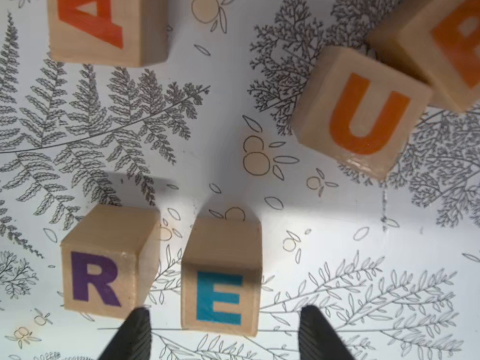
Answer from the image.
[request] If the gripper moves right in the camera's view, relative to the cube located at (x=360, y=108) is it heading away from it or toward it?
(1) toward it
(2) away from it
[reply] 1
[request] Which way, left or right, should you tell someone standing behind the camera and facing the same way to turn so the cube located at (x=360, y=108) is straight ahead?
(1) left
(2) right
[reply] 2
